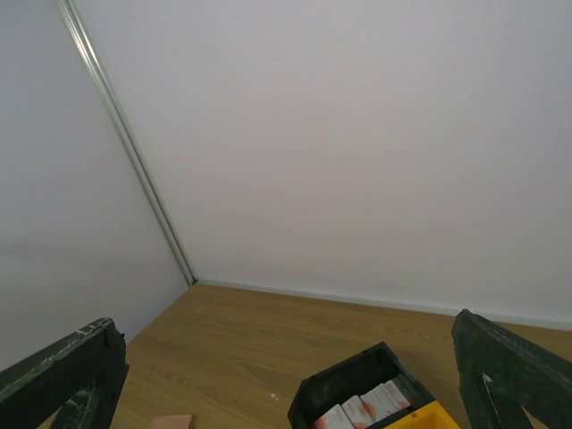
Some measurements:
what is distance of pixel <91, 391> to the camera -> Maybe 0.083 meters.
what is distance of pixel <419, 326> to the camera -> Maybe 0.645 meters.
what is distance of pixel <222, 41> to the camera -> Maybe 0.646 meters.
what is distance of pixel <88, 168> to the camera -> Maybe 0.849 meters.
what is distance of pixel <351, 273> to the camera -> Maybe 0.756 meters.
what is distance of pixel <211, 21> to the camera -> Maybe 0.639 meters.
